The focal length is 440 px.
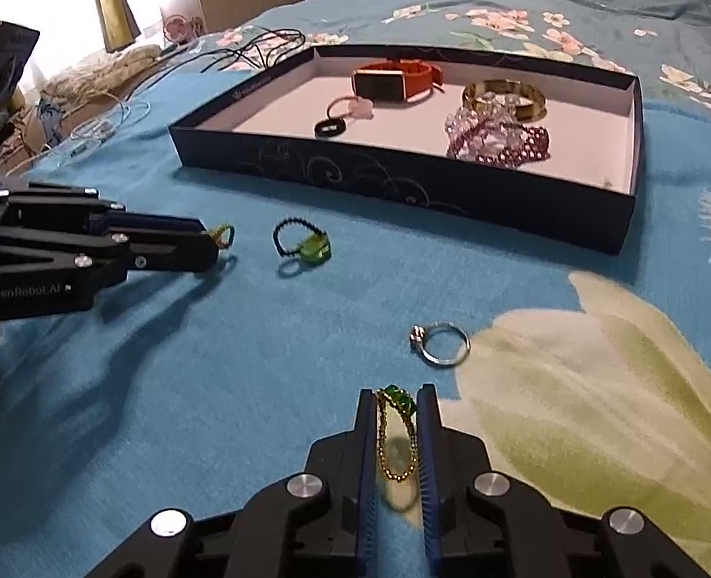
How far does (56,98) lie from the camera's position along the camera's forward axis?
1665mm

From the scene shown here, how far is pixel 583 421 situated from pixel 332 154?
171 mm

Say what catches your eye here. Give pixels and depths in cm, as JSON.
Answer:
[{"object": "green stone", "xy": [396, 429], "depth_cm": 13.4}]

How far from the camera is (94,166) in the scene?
0.347 metres

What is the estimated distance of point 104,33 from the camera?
192.0 cm

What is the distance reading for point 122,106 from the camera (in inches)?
18.53

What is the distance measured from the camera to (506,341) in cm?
15.1

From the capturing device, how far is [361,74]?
1.012 feet

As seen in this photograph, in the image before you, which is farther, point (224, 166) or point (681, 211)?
point (224, 166)

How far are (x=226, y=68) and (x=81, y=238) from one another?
0.844m

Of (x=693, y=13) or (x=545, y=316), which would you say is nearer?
(x=545, y=316)

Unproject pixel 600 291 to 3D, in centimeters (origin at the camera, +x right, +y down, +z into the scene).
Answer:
(9.9, 0.1, 15.8)

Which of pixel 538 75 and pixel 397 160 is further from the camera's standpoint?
pixel 538 75

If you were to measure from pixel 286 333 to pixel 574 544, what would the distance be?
0.131m

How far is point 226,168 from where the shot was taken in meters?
0.279

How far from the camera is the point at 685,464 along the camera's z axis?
10.0 centimetres

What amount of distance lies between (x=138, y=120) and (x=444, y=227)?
1.268 feet

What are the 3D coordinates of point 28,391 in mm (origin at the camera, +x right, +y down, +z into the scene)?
(-164, 50, 170)
